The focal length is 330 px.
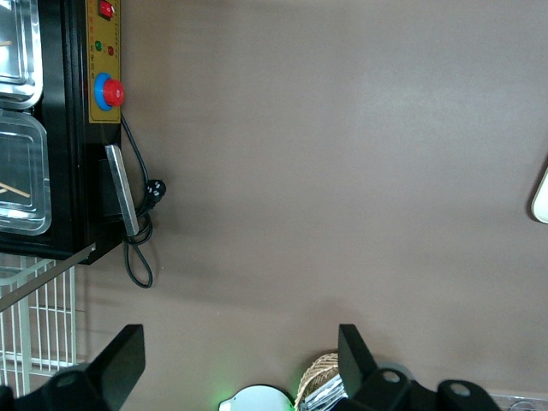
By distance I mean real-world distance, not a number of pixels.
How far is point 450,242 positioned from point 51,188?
2.152 feet

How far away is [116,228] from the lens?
59.1cm

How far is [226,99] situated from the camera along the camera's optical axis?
559 mm

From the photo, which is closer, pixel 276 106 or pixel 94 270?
pixel 276 106

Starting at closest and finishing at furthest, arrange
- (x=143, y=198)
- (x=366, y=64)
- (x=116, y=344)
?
(x=116, y=344) < (x=366, y=64) < (x=143, y=198)

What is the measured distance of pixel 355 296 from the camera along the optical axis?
637 millimetres

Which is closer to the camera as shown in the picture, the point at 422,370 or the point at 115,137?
the point at 115,137

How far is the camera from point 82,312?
2.242 feet

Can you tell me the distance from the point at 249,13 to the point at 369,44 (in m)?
0.197

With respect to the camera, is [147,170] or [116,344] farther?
[147,170]

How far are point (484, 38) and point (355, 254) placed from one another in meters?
0.407

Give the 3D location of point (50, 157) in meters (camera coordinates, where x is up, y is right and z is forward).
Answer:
(0.073, -0.314, 0.458)

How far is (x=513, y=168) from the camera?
56.4cm

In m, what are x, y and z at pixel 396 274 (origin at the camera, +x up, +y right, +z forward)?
(-0.121, 0.227, 0.623)

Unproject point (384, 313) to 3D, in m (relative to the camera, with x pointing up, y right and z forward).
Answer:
(-0.202, 0.211, 0.644)

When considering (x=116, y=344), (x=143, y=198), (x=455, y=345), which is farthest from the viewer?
(x=455, y=345)

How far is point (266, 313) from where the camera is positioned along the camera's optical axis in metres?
0.658

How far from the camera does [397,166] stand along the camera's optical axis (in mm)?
572

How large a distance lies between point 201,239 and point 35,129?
1.005 feet

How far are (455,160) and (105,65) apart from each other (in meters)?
0.582

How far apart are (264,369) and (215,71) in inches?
22.97

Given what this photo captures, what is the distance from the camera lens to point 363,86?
0.543 m

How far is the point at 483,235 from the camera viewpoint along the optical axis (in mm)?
596
